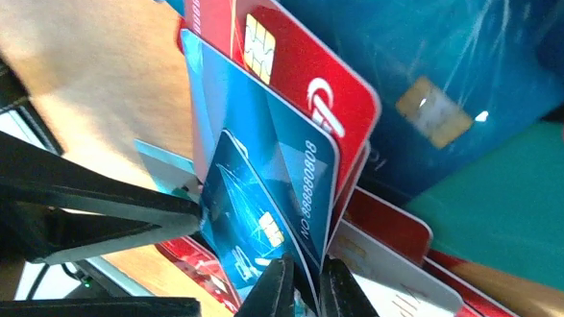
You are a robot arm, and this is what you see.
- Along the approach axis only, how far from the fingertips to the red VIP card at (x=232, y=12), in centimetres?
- 0.7 centimetres
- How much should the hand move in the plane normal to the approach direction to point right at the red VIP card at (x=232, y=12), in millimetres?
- 15 millimetres to the left, 63 millimetres up
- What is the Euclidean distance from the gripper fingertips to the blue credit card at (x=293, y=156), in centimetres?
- 3.6 centimetres
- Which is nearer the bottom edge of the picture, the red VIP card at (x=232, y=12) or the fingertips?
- the fingertips
